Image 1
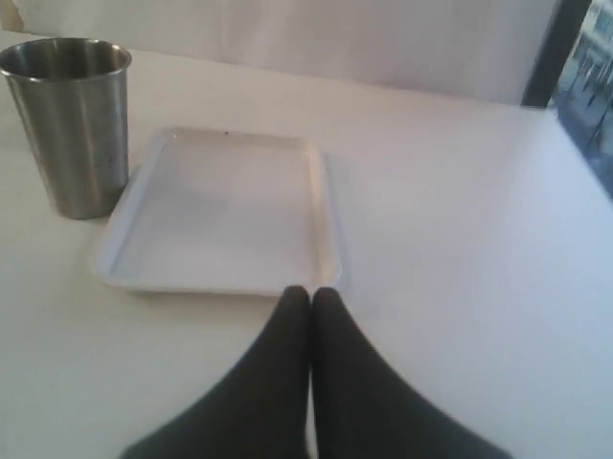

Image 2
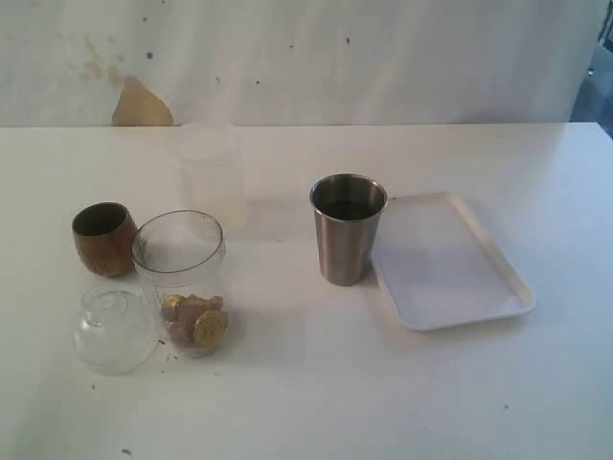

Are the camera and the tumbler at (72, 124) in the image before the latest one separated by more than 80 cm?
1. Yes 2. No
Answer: 2.
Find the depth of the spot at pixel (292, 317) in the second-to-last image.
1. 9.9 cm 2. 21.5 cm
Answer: 1.
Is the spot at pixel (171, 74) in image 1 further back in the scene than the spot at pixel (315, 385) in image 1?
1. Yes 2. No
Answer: 1.
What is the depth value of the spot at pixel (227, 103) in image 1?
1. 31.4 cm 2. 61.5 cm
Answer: 2.
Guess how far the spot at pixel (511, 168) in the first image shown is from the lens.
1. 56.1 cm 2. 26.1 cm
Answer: 1.
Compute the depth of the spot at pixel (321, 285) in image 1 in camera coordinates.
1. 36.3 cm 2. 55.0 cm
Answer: 1.
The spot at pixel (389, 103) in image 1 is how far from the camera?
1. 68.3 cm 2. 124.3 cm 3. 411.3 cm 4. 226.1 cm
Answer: 1.
